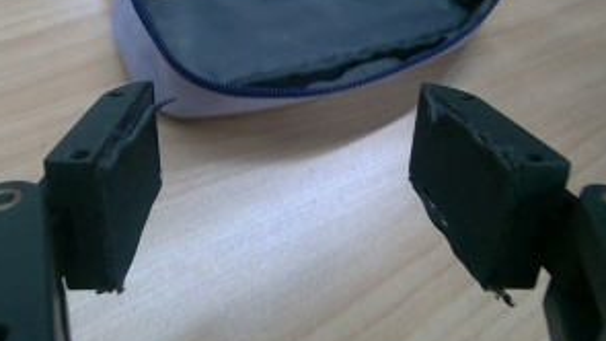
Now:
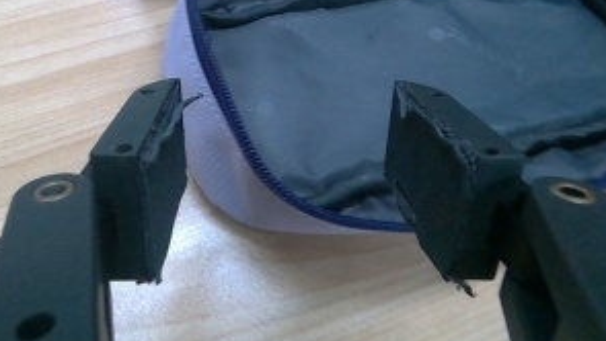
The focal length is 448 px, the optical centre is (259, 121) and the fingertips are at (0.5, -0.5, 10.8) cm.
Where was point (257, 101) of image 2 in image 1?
[182, 39]
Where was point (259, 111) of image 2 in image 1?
[183, 44]
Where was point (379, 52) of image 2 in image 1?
[274, 6]
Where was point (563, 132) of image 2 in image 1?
[397, 47]
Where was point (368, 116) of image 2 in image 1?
[265, 46]
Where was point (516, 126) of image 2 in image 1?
[366, 46]
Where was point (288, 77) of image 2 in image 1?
[205, 23]
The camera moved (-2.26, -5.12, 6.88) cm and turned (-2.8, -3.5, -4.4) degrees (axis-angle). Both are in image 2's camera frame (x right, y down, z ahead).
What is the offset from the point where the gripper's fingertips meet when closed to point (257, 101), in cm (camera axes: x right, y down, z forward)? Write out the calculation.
Same point in image 1: (182, 39)
Lens distortion: small
Without the rotation = (182, 39) rotated by (2.8, 3.5, 4.4) degrees = (217, 12)
Disparity in y = 12 - 101 = -89 px
Pixels from centre = 12 - 121 = -109 px
Depth = (focal length * move down - pixels from centre * move ahead) / disparity = (448 * (-5.12) - (-109) * 6.88) / (-89) = (-2293.76 - (-749.92)) / (-89) = -1543.84 / (-89) = 17.3 cm
Right of the camera = (x - centre x) * depth / focal length = (257 - 259) * 17.3 / 448 = -0.1 cm
Down from the camera = (y - centre y) * depth / focal length = (101 - 121) * 17.3 / 448 = -0.8 cm
From the fingertips = (right, down, depth) - fingertips = (-0.1, -0.8, 17.3) - (0.5, -0.5, 10.8) = (-0.6, -0.3, 6.5) cm
Between the fingers? no
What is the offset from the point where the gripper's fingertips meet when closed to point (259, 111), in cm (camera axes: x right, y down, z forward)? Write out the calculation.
Same point in image 1: (183, 44)
Lens distortion: small
Without the rotation = (183, 44) rotated by (2.8, 3.5, 4.4) degrees = (217, 17)
Disparity in y = 17 - 111 = -94 px
Pixels from centre = 17 - 121 = -104 px
Depth = (focal length * move down - pixels from centre * move ahead) / disparity = (448 * (-5.12) - (-104) * 6.88) / (-94) = (-2293.76 - (-715.52)) / (-94) = -1578.24 / (-94) = 16.8 cm
Right of the camera = (x - centre x) * depth / focal length = (259 - 259) * 16.8 / 448 = 0.0 cm
Down from the camera = (y - centre y) * depth / focal length = (111 - 121) * 16.8 / 448 = -0.4 cm
From the fingertips = (right, down, depth) - fingertips = (0.0, -0.4, 16.8) - (0.5, -0.5, 10.8) = (-0.5, 0.1, 6.0) cm
Between the fingers? no
